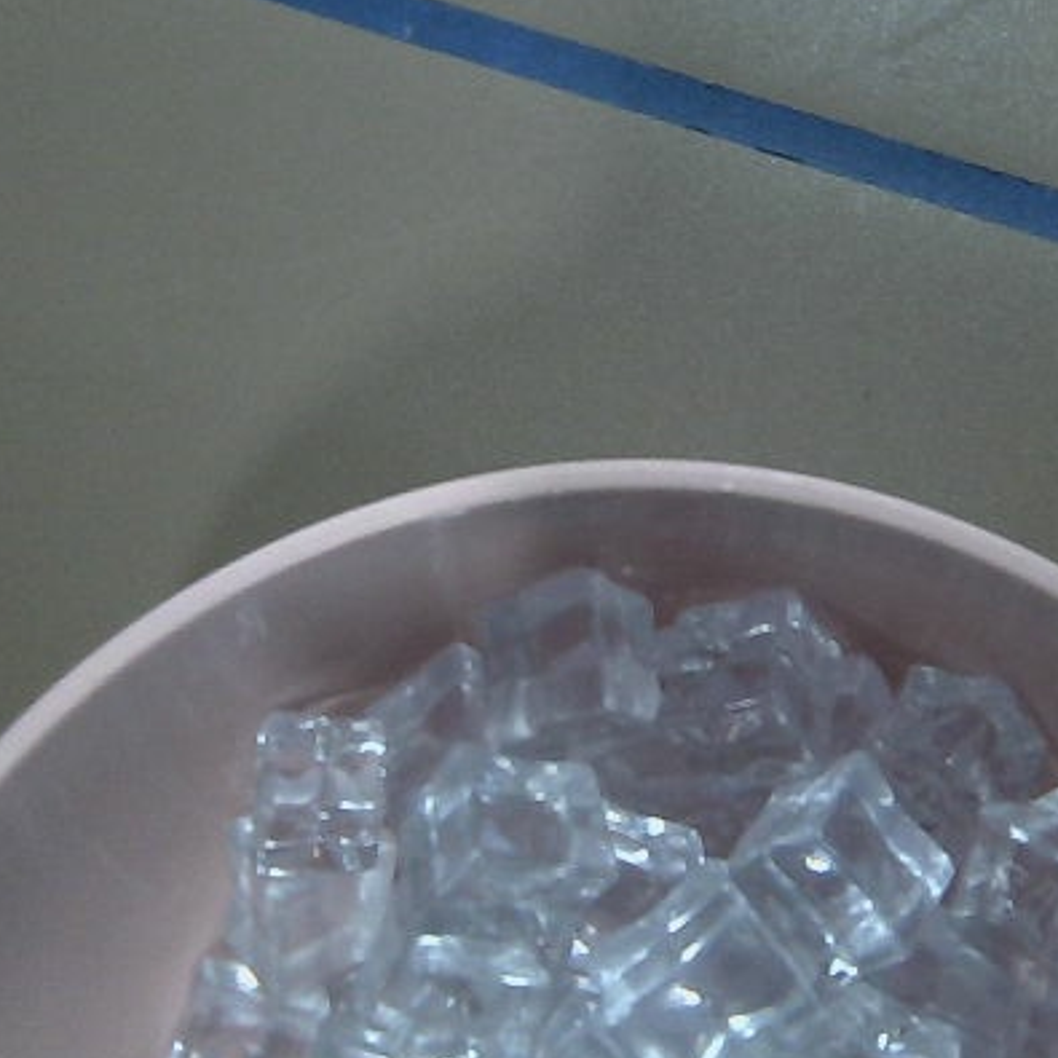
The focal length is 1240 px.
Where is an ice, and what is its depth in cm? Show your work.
Position in the image: (837, 871)
Edge pixels: (781, 792), (905, 950)
Apparent size = √((905 − 781)² + (950 − 792)²) = 201 px
True size ≈ 2.9 cm
Distance = focal length × true size / apparent size = 1240 × 2.9 / 201 = 17.9 cm
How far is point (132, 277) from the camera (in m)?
0.244
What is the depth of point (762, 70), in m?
0.247
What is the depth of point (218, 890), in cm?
19.6
